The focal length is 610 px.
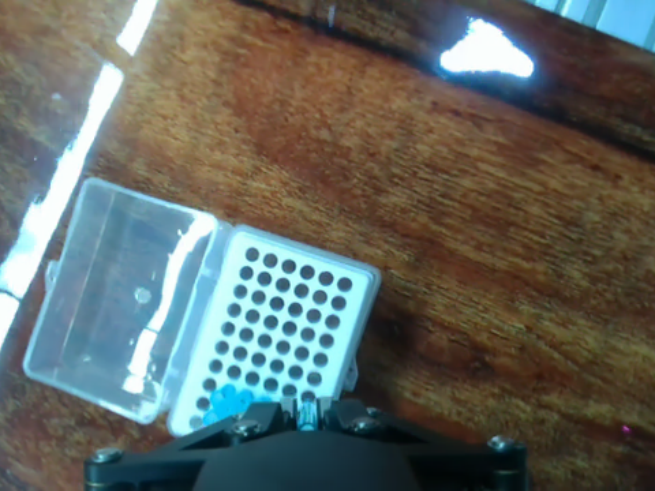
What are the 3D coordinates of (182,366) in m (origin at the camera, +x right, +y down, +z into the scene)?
(-0.088, 0.073, 0.371)

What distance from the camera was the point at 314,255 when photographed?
0.331m

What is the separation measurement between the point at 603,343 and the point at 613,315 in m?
0.017

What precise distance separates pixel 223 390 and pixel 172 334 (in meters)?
0.076

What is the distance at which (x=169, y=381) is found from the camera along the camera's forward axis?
0.377m

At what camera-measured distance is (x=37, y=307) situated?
0.392 metres

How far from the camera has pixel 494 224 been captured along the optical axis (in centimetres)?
38.0

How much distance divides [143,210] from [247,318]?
113 millimetres

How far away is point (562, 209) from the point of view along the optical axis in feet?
1.241

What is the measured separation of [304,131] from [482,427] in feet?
0.695

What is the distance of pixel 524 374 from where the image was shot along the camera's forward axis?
37.7 centimetres

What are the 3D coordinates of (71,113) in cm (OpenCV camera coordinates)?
(-16.4, -8.4, 39.4)

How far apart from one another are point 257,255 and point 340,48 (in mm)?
148

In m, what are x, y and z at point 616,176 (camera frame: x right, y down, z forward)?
(0.174, -0.042, 0.377)

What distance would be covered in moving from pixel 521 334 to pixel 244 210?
0.186 meters

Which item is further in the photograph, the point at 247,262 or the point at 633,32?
the point at 633,32

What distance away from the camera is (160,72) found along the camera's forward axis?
39.2 centimetres

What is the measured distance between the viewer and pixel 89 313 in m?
0.388

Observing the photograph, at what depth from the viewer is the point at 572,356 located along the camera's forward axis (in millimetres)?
376

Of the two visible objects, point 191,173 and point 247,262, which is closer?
point 247,262

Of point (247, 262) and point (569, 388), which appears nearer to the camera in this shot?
point (247, 262)
